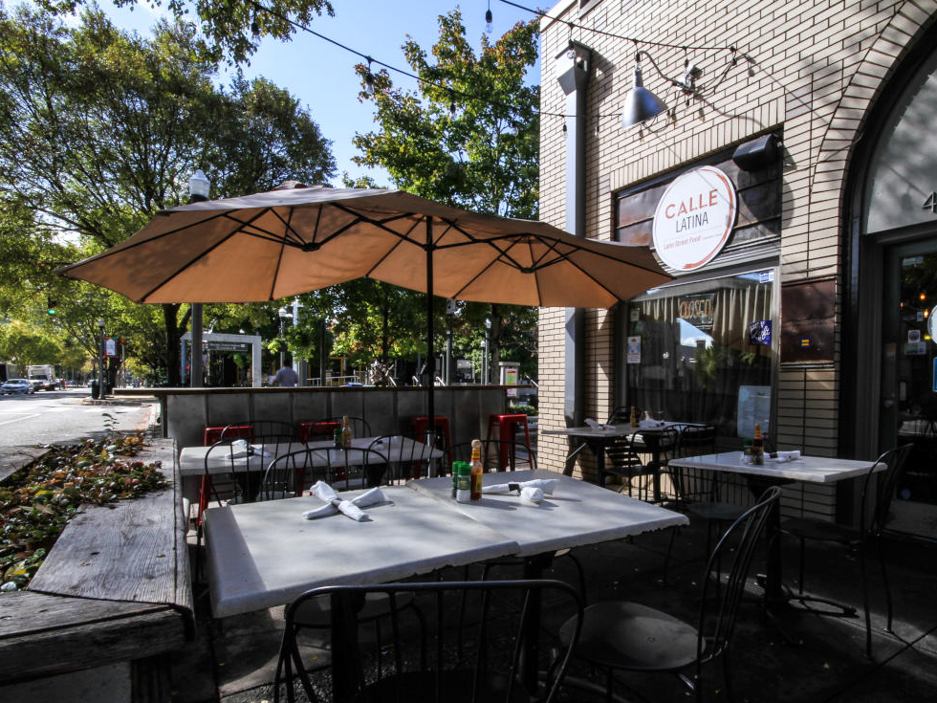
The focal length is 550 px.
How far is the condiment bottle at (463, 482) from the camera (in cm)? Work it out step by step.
Edges: (463, 461), (462, 503)
Physical size: about 20.3 cm
Apparent size = sqrt((463 - 462)^2 + (503 - 461)^2) = 42 px
Distance = focal length * physical size / apparent size = 550 * 20.3 / 42 = 265.8 cm
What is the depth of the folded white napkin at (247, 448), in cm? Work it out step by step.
Edges: (230, 454), (270, 452)
Physical size: about 33.1 cm
Apparent size = sqrt((270 - 230)^2 + (454 - 452)^2) = 40 px
Distance = focal length * physical size / apparent size = 550 * 33.1 / 40 = 455.1 cm
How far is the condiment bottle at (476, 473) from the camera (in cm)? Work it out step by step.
Edges: (476, 438), (477, 500)
Physical size: about 30.8 cm
Apparent size = sqrt((477 - 476)^2 + (500 - 438)^2) = 62 px
Distance = focal length * physical size / apparent size = 550 * 30.8 / 62 = 273.2 cm
